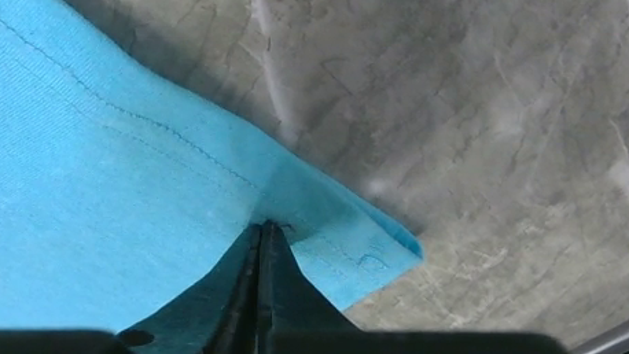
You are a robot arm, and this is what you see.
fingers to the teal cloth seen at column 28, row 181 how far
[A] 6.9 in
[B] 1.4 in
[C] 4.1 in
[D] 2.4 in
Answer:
[D] 2.4 in
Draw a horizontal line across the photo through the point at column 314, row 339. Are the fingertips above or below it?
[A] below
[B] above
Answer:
[B] above
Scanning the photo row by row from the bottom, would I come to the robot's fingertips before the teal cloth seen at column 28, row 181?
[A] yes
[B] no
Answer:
[A] yes
